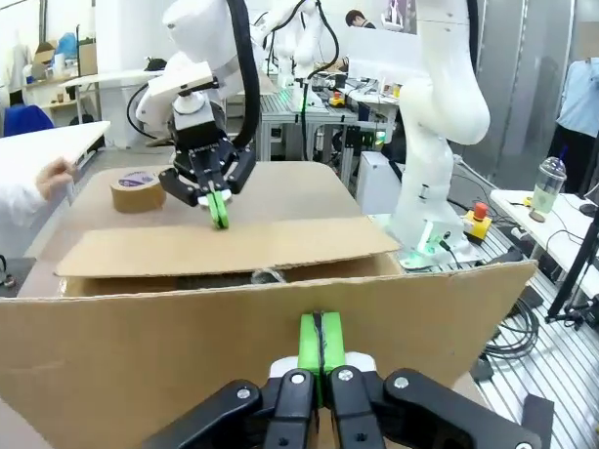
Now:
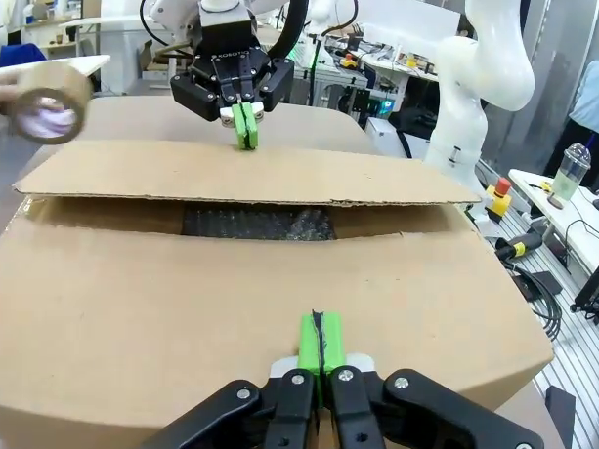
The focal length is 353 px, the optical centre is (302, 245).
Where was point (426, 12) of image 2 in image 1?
[403, 42]
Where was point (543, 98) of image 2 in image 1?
[535, 104]
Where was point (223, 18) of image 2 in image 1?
[192, 119]
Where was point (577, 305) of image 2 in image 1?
[550, 316]
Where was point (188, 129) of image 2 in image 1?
hidden
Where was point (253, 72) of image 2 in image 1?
[222, 163]
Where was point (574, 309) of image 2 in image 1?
[548, 321]
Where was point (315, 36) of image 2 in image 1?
[301, 80]
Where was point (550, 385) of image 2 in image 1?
[528, 393]
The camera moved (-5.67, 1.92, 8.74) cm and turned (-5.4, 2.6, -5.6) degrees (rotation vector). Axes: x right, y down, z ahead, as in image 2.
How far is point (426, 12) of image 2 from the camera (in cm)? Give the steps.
In image 1: (403, 42)
Lens distortion: too large to triangulate
Estimated depth ≈ 172.1 cm
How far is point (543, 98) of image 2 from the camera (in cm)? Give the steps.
In image 1: (535, 104)
Lens distortion: too large to triangulate
Estimated depth ≈ 223.1 cm
